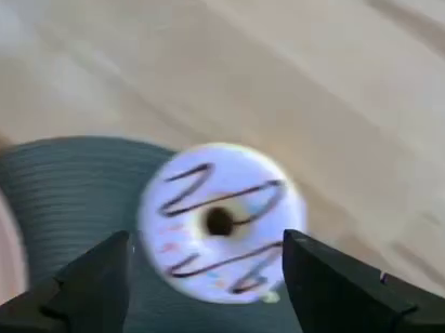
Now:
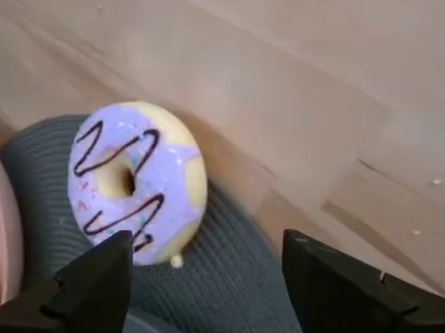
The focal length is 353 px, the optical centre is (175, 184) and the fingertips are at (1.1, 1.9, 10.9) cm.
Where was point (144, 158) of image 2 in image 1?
[267, 206]
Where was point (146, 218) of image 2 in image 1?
[261, 262]
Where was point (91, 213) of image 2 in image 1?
[182, 255]
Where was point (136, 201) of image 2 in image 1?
[252, 246]
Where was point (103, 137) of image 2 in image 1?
[212, 181]
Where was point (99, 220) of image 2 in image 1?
[194, 262]
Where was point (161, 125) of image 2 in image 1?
[280, 176]
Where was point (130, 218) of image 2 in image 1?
[238, 262]
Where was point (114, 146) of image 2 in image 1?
[225, 191]
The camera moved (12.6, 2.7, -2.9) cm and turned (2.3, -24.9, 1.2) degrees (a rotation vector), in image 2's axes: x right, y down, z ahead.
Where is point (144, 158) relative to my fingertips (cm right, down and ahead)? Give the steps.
In image 1: (267, 206)
Lens distortion: small
Without the rotation = (267, 206) rotated by (-2.3, 24.9, -1.2) degrees = (468, 224)
Parallax in x = 468 - 144 = 324 px
Pixels from centre = 468 - 175 = 293 px
Depth = (focal length · move right - pixels from centre · move ahead) / parallax = (353 · 12.6 - 293 · (-2.9)) / 324 = (4447.8 - (-849.7)) / 324 = 5297.5 / 324 = 16.4 cm
Right of the camera = (x - centre x) · depth / focal length = (144 - 175) · 16.4 / 353 = -1.4 cm
Down from the camera = (y - centre y) · depth / focal length = (158 - 184) · 16.4 / 353 = -1.2 cm
Offset = (right, down, depth) - fingertips = (-1.4, -1.2, 16.4) - (1.1, 1.9, 10.9) = (-2.5, -3.1, 5.5) cm
If I closed now, would that point be between the fingertips? no
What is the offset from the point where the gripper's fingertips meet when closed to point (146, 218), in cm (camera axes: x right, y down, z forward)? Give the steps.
In image 1: (261, 262)
Lens distortion: small
Without the rotation = (261, 262) rotated by (-2.3, 24.9, -1.2) degrees = (462, 294)
Parallax in x = 462 - 146 = 316 px
Pixels from centre = 462 - 175 = 287 px
Depth = (focal length · move right - pixels from centre · move ahead) / parallax = (353 · 12.6 - 287 · (-2.9)) / 316 = (4447.8 - (-832.3)) / 316 = 5280.1 / 316 = 16.7 cm
Right of the camera = (x - centre x) · depth / focal length = (146 - 175) · 16.7 / 353 = -1.4 cm
Down from the camera = (y - centre y) · depth / focal length = (218 - 184) · 16.7 / 353 = 1.6 cm
Offset = (right, down, depth) - fingertips = (-1.4, 1.6, 16.7) - (1.1, 1.9, 10.9) = (-2.5, -0.3, 5.8) cm
If I closed now, would that point be between the fingertips? no
